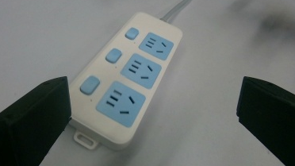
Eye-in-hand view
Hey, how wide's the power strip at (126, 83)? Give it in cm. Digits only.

7.2

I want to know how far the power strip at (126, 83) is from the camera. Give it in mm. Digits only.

168

